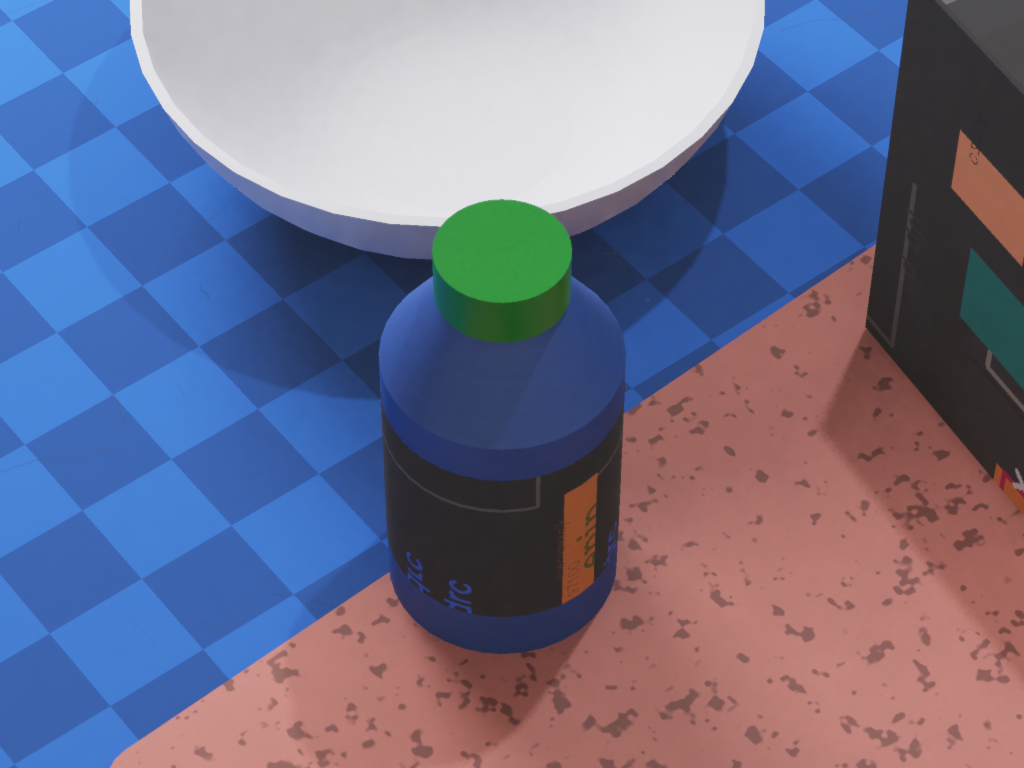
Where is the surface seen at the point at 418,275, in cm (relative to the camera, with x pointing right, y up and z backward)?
(-2.4, 2.8, -83.0)

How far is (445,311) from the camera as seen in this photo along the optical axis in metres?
0.687

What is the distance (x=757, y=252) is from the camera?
835 millimetres

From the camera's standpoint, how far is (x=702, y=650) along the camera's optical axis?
753 mm

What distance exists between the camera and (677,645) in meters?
0.754

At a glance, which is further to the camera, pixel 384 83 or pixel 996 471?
pixel 384 83

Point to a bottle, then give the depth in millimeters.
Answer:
[502,436], 692 millimeters

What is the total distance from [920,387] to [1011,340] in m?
0.056

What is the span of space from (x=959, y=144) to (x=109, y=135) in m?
0.248

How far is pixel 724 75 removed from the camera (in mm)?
825

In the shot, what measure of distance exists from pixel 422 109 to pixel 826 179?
0.362 ft

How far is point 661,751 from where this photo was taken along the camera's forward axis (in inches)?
28.93

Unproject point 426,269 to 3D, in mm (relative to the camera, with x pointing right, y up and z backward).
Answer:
(-22, 30, -831)

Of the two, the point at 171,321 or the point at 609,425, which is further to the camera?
the point at 171,321

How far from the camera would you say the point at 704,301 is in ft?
2.703

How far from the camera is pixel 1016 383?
0.754 meters

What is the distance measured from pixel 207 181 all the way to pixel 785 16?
17.0cm
